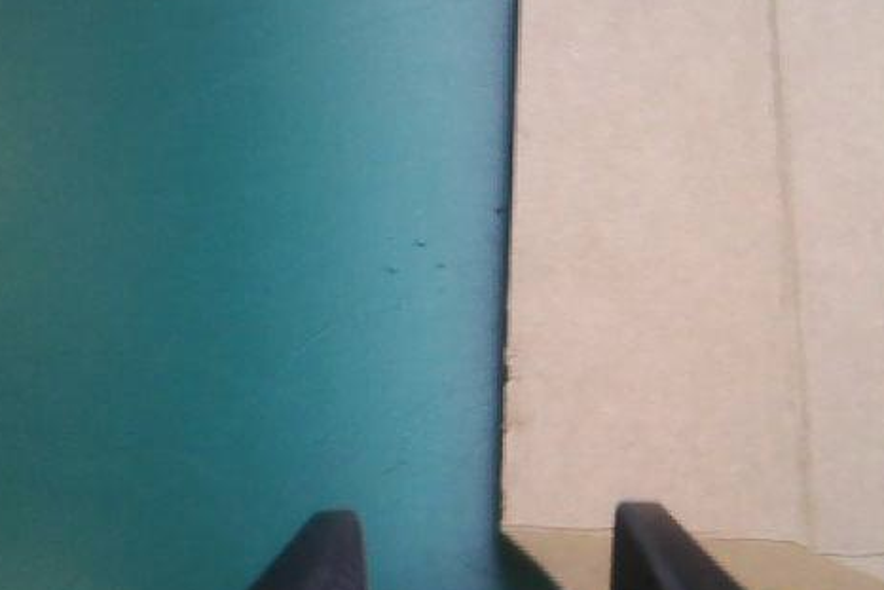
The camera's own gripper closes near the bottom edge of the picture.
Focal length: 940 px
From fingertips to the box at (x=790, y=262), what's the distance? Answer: approx. 8.7 in
